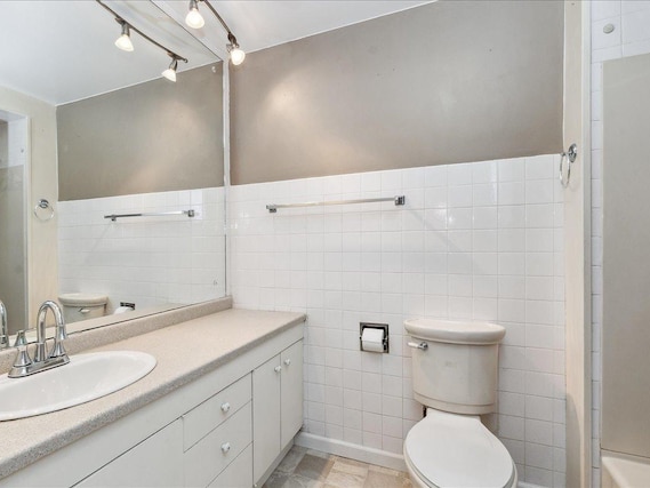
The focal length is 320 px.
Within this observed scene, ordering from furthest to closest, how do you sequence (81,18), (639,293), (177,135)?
1. (177,135)
2. (81,18)
3. (639,293)

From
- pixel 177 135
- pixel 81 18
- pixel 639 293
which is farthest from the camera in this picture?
pixel 177 135

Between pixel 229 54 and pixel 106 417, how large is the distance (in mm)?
2075

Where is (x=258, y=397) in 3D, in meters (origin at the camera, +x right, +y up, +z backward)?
(-0.31, -0.70, -1.47)

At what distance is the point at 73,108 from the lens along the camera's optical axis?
1.44 m

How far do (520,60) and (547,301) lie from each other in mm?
1143

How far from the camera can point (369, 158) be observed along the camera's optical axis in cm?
183

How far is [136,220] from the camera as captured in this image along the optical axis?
5.76 ft

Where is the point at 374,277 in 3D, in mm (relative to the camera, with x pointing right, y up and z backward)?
(267, -183, -1807)

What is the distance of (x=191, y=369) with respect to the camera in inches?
42.2

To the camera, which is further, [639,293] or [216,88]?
[216,88]

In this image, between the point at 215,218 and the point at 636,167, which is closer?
the point at 636,167

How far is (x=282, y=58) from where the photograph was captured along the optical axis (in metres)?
2.02

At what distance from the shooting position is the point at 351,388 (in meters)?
1.86

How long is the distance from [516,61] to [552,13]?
0.76 ft

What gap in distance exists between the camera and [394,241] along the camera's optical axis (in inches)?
69.5

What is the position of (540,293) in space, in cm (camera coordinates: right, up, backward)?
(99, -23, -154)

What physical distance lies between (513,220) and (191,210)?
5.80ft

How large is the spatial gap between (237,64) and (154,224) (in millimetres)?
1098

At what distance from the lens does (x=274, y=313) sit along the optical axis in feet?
6.39

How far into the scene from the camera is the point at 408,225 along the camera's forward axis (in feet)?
5.71

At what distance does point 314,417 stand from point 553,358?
128cm

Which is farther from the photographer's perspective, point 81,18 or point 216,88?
point 216,88
